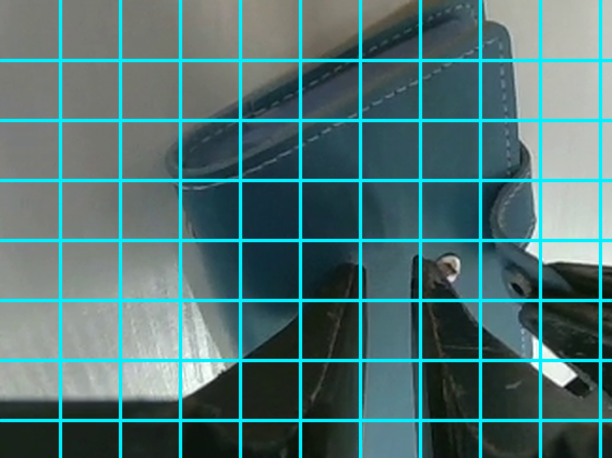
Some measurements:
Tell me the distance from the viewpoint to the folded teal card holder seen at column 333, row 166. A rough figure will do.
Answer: 0.13 meters
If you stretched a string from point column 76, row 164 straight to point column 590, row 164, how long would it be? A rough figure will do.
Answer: 0.15 meters
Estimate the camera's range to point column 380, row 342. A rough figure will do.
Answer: 0.16 meters
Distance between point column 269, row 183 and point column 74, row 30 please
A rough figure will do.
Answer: 0.04 meters
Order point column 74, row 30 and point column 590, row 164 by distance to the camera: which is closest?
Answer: Point column 74, row 30
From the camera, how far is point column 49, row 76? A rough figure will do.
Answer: 0.11 meters
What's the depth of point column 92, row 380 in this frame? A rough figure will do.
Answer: 0.14 meters
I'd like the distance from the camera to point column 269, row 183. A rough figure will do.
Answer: 0.13 meters
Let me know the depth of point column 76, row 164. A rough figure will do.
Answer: 0.12 meters
